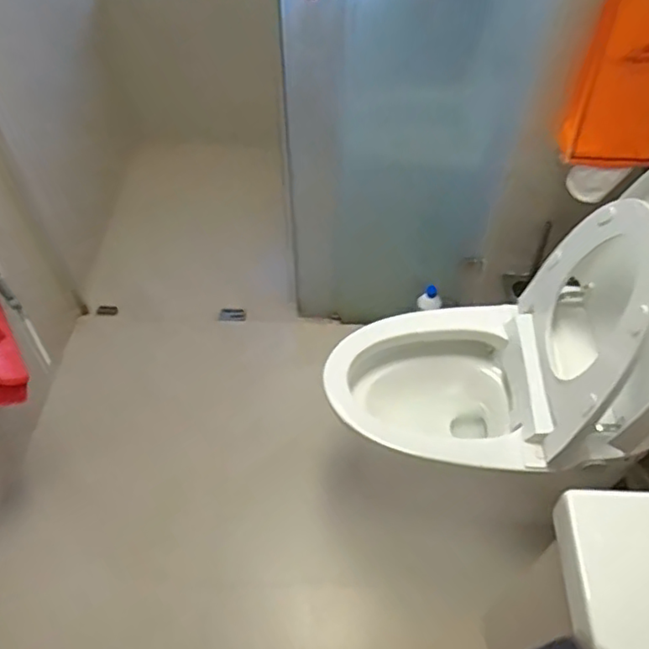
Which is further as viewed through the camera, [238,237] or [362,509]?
[238,237]

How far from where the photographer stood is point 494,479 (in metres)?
1.444

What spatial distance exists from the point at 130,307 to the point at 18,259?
1.521ft

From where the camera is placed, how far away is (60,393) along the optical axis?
1705 millimetres

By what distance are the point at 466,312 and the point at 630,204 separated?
0.436 m

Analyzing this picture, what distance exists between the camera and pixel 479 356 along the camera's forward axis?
53.56 inches

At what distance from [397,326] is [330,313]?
544 millimetres

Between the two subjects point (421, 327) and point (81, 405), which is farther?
point (81, 405)

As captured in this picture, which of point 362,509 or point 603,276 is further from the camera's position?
point 362,509

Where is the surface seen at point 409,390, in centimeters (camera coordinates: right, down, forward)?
(19.5, 15.3, 139.6)

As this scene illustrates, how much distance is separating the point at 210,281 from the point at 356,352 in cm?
77.1

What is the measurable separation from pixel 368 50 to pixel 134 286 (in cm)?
96.7

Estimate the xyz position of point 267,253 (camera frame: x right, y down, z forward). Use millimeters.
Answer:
(-175, -218, 1937)

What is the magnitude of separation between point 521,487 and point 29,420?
127.0 cm

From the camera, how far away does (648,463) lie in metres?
1.152

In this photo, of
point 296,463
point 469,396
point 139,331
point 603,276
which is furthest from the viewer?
point 139,331

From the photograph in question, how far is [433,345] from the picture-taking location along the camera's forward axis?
4.414ft

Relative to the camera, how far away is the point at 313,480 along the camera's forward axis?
1573 mm

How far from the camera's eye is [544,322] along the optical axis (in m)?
1.222

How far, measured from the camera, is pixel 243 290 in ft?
6.254

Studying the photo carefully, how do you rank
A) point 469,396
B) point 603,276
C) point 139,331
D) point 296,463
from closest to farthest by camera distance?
point 603,276 → point 469,396 → point 296,463 → point 139,331

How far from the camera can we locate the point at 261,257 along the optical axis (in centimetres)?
193.4

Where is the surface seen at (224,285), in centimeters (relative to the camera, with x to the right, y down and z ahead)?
(-30.4, -11.9, 191.3)
